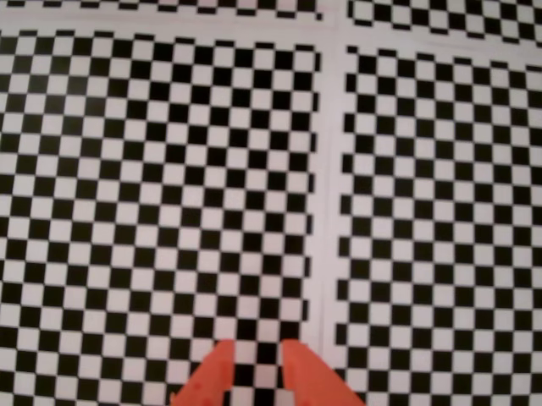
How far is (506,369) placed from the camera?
0.103 m

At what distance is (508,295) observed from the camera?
0.105 metres

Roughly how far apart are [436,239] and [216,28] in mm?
109

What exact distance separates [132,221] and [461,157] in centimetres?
11.9

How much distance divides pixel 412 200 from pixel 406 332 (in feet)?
0.153

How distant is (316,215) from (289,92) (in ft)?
0.148

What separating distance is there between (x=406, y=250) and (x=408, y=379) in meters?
0.045

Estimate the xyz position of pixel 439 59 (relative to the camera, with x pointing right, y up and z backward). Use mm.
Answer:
(63, 55, -109)

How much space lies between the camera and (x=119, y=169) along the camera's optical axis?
0.101m

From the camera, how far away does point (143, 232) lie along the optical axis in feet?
0.331

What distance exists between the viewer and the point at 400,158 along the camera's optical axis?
0.107 m

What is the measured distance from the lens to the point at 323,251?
103 mm

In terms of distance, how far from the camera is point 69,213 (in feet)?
0.327

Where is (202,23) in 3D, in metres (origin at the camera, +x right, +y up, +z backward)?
(-0.024, 0.065, -0.105)

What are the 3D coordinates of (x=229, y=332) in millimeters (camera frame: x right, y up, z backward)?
(-13, -43, -101)

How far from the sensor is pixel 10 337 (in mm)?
97

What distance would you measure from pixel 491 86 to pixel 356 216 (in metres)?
0.072

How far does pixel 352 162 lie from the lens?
106 millimetres
